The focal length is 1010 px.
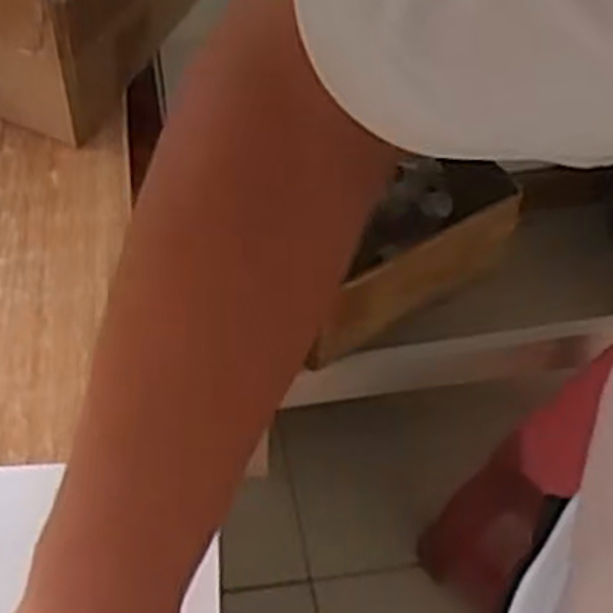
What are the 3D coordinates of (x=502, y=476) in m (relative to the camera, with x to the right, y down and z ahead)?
(0.211, 0.182, 1.162)

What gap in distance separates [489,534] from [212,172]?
0.959 metres

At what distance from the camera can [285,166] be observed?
0.947 ft

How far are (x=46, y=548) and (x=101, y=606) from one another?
0.028 m

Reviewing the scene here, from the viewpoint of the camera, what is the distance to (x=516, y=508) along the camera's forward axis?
1.131 metres

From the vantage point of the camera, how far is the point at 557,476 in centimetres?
102.9

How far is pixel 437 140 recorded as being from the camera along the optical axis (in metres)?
0.287

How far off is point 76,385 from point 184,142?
0.906 ft

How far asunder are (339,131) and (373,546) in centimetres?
117.5

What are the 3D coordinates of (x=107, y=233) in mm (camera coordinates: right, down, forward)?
(-118, -43, 589)

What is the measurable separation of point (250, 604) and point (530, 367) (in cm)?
45.5

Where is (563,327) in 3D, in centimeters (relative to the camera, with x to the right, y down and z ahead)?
(31.1, 2.3, 128.2)

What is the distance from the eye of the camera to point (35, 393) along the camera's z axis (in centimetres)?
52.7

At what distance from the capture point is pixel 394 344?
50.51 inches

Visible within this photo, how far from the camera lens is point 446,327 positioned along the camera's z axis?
4.188 ft

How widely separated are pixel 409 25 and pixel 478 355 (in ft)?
3.551

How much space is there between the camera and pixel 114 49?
23.81 inches

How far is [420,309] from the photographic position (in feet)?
4.121
